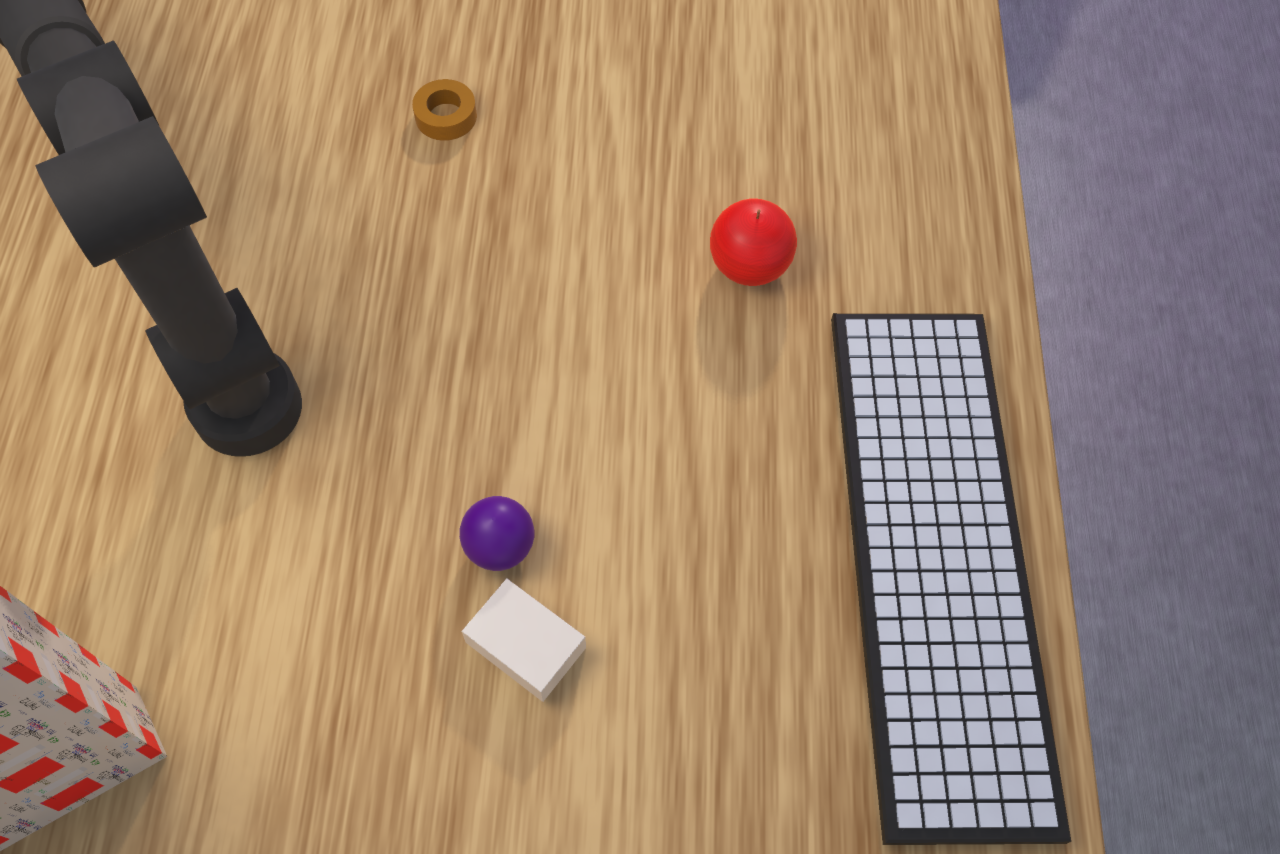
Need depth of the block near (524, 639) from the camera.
Approximately 869 mm.

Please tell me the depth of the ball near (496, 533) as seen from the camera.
878 mm.

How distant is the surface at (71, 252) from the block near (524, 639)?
Looks like 549 mm.

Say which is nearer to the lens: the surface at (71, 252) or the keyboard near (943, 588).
The closer one is the keyboard near (943, 588).

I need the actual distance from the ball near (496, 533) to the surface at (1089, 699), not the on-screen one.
Close to 1199 mm.

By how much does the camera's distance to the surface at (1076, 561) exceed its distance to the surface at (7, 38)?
The surface at (1076, 561) sits 938 mm further back.

